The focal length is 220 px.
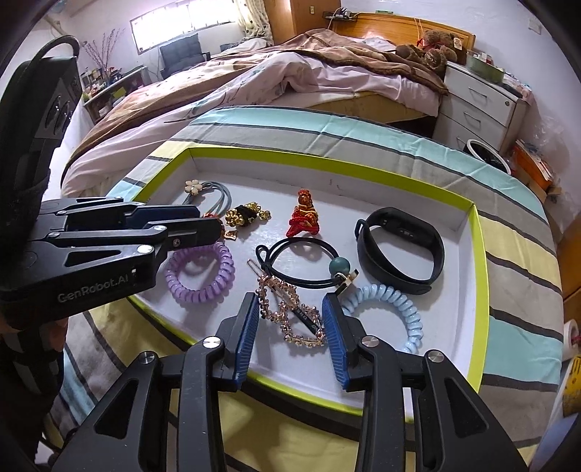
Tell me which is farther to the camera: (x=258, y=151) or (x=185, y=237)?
(x=258, y=151)

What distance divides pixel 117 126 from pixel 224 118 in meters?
0.54

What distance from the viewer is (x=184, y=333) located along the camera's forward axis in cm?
10.0

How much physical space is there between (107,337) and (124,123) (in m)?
0.74

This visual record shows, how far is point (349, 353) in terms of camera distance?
0.07m

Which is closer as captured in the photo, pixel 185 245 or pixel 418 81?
pixel 185 245

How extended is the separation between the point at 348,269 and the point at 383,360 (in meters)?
0.07

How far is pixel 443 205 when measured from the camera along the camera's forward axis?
14.0 centimetres

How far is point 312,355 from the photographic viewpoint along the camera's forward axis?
115 mm

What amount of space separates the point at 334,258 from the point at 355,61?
0.96 meters

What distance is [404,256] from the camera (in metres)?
0.14

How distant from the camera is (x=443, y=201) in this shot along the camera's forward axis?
13.9 cm

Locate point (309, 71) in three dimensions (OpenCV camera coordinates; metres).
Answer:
(0.072, -0.584, 0.589)

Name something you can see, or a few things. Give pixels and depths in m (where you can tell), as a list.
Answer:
- black band (399, 247)
- blue coil tie (392, 309)
- rose-gold clip (287, 320): 0.127 m
- black hair tie (301, 261)
- shallow tray (479, 276): 0.100 m

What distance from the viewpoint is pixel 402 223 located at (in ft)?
0.46

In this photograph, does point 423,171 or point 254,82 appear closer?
point 423,171

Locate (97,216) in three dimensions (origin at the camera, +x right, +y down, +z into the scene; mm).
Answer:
(-131, -18, 110)

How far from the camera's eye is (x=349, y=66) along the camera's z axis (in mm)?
661
